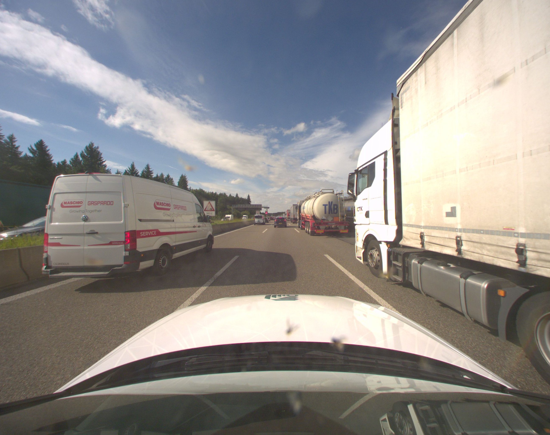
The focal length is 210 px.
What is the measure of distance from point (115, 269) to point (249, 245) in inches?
294

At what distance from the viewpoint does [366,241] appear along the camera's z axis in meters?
5.89

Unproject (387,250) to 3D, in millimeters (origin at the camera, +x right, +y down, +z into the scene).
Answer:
(2395, 739, 4526)

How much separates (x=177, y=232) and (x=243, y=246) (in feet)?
16.3

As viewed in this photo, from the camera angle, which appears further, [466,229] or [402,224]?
[402,224]

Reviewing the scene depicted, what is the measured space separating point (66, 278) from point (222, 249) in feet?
20.6

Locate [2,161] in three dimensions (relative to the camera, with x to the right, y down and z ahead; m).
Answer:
(-67.77, -13.20, 50.50)

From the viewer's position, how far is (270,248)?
992 centimetres

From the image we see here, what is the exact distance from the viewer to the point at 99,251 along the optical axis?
12.6 ft

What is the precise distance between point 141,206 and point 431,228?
19.1ft

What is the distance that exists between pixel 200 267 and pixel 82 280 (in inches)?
113

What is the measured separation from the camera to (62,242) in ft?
12.5

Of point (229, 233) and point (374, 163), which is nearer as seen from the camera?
point (374, 163)

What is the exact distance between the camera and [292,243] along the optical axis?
1170 centimetres

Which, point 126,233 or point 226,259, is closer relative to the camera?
point 126,233

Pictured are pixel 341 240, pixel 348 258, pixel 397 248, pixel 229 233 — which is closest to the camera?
pixel 397 248

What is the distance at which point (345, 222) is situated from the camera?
14.4m

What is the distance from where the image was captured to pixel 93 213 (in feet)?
12.7

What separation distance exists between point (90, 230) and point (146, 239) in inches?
44.9

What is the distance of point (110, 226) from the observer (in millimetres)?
3978

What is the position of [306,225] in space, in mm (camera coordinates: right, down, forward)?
(2587, 884, 19324)

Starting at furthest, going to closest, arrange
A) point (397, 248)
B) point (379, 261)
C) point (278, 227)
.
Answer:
point (278, 227) > point (379, 261) > point (397, 248)

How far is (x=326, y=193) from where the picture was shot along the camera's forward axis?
1487 centimetres
